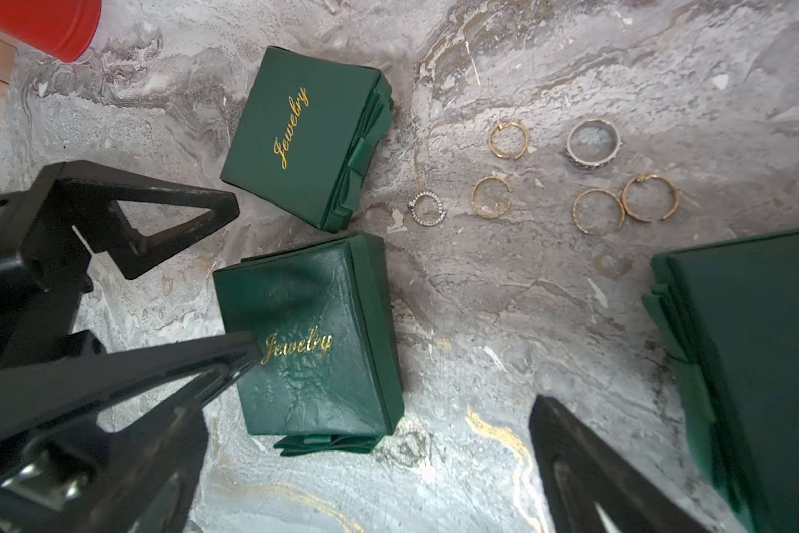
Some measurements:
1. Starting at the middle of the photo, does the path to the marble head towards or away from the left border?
away from
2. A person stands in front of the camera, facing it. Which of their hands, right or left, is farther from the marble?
right
